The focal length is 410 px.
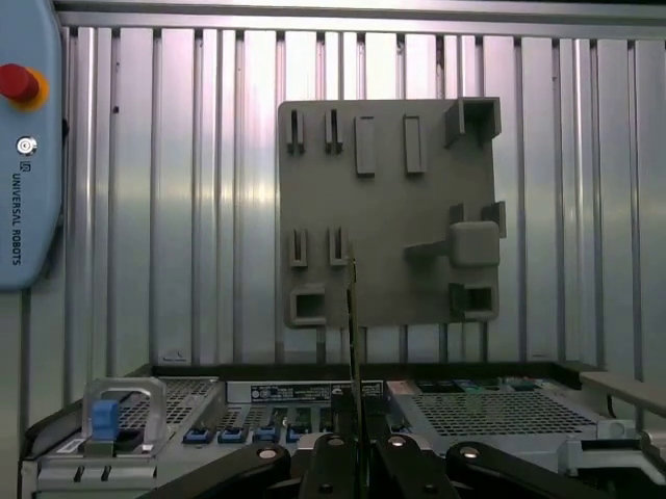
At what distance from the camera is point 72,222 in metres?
0.387

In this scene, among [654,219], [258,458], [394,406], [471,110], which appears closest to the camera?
[258,458]

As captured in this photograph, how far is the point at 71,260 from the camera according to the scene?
386 millimetres

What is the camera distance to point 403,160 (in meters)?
0.393

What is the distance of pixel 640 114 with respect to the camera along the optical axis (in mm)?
414

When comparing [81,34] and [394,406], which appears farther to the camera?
[81,34]

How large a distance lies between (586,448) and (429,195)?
23.6 cm

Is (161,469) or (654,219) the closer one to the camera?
(161,469)

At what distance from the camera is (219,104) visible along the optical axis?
39.8 cm

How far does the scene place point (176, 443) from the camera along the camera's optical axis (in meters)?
0.241

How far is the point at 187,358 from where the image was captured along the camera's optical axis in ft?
1.272

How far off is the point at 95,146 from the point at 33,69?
7.6 centimetres

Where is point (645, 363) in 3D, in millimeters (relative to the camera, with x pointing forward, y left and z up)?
(405, -312, -107)

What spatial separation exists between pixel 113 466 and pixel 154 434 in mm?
27

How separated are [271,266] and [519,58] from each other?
32.7cm

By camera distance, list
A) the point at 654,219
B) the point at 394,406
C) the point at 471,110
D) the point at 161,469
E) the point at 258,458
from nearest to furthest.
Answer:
the point at 258,458
the point at 161,469
the point at 394,406
the point at 471,110
the point at 654,219

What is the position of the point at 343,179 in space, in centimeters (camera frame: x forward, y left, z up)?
(39.1, -1.2, 7.2)

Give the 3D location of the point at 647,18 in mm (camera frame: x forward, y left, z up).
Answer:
(418, -323, 243)

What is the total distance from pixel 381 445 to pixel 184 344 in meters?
0.318

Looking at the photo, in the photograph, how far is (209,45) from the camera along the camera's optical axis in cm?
39.9

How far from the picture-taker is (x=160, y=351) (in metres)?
0.387

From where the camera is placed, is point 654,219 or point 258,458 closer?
point 258,458

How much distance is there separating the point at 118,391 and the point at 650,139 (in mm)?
524
